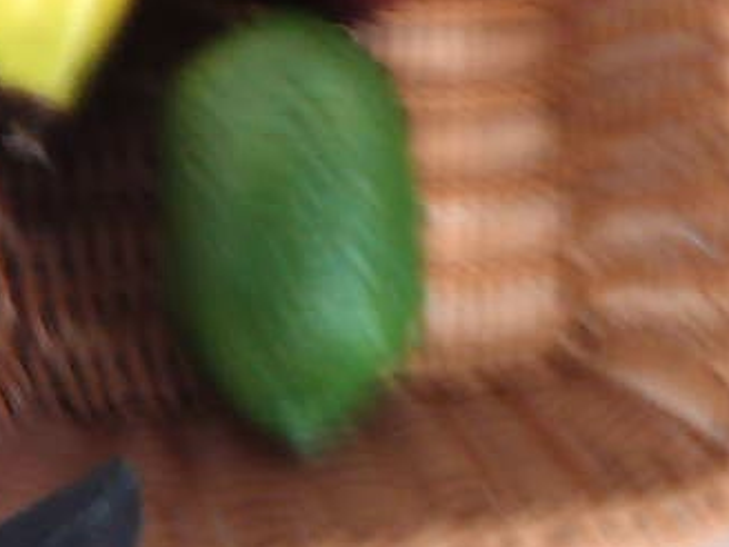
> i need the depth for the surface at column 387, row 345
8.0 in.
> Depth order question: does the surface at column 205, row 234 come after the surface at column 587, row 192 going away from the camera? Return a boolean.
False
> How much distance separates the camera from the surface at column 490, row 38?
10.2 in.
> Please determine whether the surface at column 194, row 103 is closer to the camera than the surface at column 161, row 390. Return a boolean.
True
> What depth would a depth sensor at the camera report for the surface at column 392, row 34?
10.0 in.
